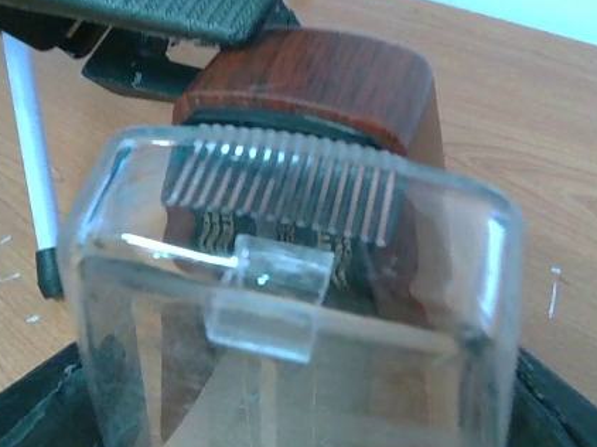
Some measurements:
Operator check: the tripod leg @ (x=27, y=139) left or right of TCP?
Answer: Left.
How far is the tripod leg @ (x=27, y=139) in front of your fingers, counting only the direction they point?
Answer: Roughly 20.1 cm.
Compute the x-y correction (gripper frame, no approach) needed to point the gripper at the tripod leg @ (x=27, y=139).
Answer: Left by 15.0 cm / down by 5.4 cm.
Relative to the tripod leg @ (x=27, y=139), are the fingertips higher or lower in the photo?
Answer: Lower.
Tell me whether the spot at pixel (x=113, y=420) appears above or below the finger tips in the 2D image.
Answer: Below.
